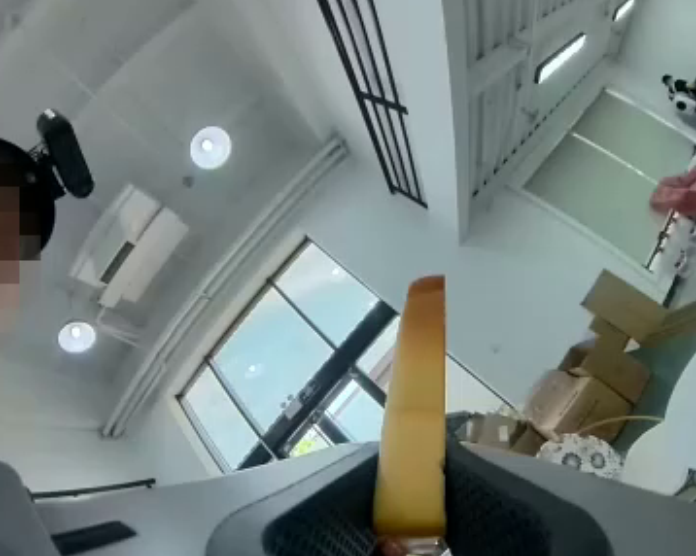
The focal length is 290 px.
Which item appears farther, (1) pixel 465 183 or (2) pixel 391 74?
(1) pixel 465 183

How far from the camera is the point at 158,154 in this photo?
359.6cm

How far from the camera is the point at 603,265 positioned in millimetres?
2753

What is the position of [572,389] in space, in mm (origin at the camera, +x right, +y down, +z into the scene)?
(1771, 897, 1821)

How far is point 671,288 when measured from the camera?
2269mm

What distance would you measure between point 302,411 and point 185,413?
7.439 ft

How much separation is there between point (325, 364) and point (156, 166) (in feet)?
11.483

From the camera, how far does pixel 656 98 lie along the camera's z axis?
10.435 ft

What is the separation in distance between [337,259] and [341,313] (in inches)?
30.02

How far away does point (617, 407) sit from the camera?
59.04 inches

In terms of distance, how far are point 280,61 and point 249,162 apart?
1696mm

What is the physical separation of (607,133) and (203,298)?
23.137 feet

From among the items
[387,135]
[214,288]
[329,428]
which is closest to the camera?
[387,135]

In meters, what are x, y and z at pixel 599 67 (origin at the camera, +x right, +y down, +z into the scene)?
(4.656, -4.359, 3.808)

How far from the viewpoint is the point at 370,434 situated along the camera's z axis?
337.0 centimetres

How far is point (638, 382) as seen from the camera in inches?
58.86

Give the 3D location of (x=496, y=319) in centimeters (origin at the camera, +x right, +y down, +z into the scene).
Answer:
(169.4, 47.4, 306.3)

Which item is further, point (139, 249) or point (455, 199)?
point (139, 249)

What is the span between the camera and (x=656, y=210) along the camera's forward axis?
2.789 m

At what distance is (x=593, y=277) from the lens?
2753mm

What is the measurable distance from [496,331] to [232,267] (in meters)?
3.710

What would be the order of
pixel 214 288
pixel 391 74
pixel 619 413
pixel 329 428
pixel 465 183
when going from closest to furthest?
1. pixel 619 413
2. pixel 391 74
3. pixel 465 183
4. pixel 329 428
5. pixel 214 288
